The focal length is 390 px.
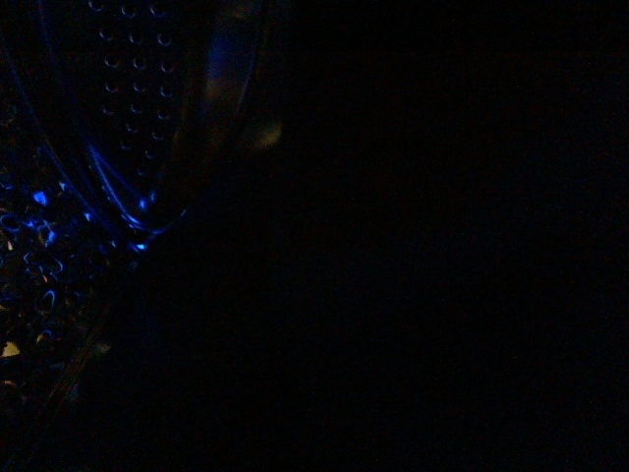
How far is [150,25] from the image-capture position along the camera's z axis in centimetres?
27.1

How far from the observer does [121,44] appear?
278 mm
